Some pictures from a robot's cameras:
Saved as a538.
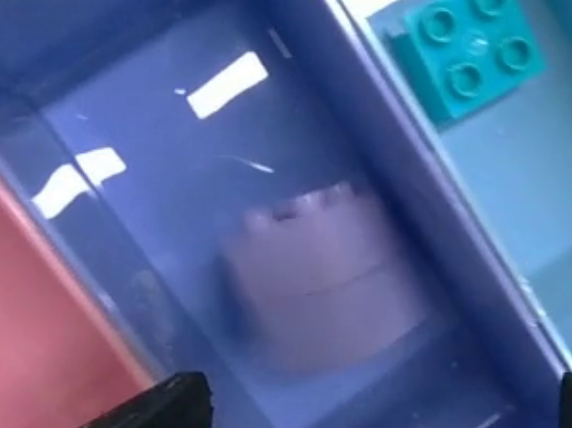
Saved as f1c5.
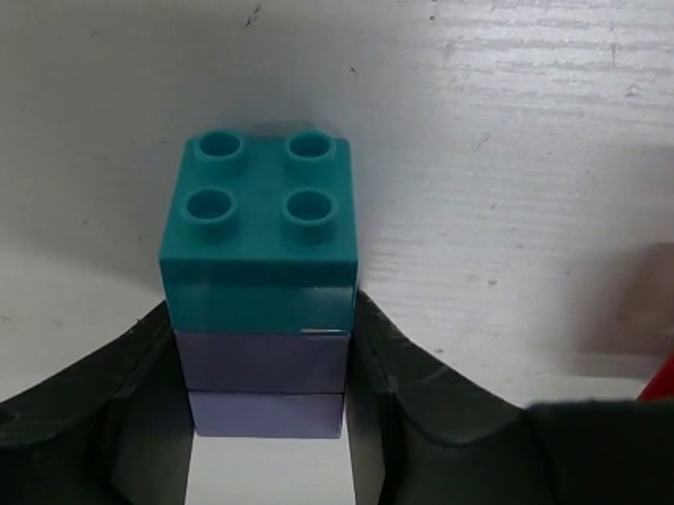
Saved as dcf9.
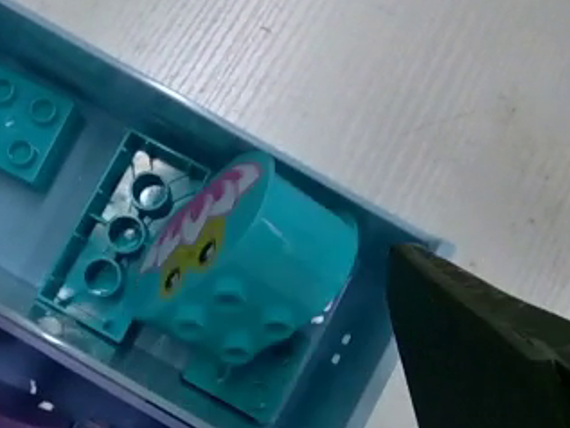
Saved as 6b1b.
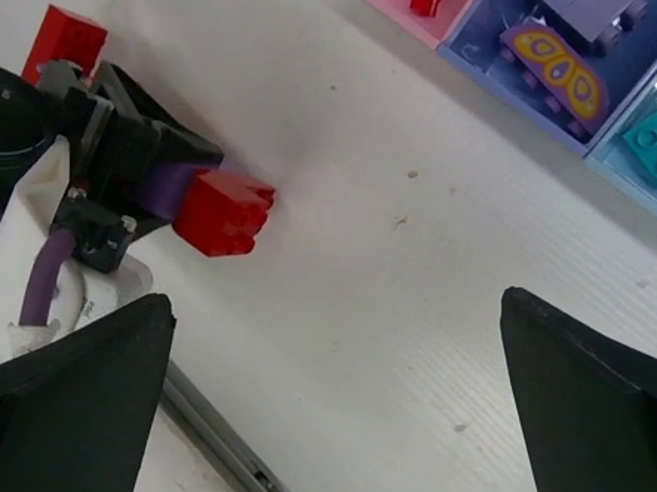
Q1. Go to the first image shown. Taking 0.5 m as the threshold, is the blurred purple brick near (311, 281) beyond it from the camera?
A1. no

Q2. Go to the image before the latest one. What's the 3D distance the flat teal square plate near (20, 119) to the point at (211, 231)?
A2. approximately 0.087 m

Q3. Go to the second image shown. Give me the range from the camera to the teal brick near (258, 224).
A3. approximately 0.101 m

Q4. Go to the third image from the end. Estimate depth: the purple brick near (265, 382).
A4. approximately 0.121 m

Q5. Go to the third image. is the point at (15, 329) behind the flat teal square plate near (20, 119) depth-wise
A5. no

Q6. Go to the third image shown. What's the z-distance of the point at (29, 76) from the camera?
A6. approximately 0.239 m

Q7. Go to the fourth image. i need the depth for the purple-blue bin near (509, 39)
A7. approximately 0.262 m

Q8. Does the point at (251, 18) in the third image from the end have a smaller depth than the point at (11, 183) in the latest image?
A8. yes

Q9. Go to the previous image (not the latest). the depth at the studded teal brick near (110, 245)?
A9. approximately 0.226 m

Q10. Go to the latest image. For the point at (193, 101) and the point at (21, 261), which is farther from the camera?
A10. the point at (193, 101)

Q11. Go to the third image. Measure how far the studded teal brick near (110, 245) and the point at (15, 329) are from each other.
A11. approximately 0.055 m

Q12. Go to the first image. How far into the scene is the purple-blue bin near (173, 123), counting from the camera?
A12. approximately 0.223 m

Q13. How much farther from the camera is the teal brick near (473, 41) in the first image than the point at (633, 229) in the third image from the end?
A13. 0.070 m

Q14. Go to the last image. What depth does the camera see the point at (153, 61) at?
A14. approximately 0.396 m

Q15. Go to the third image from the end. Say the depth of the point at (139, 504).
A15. approximately 0.087 m

